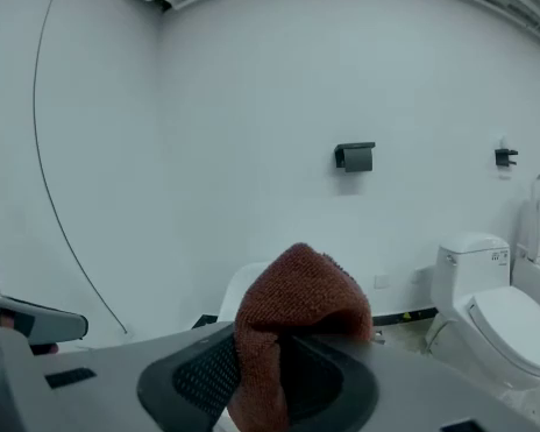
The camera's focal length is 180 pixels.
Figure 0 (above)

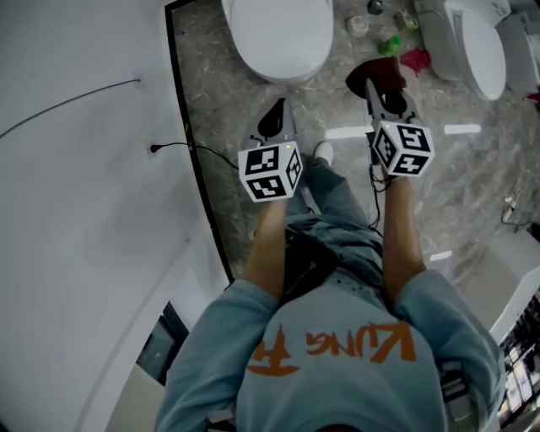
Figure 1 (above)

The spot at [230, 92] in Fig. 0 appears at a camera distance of 89.3 centimeters.
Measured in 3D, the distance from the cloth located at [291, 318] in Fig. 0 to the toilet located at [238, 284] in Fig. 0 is 70.6 centimeters.
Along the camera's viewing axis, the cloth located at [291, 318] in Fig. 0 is 7.0 centimeters out.
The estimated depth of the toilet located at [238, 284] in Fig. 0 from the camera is 71.4 centimeters.
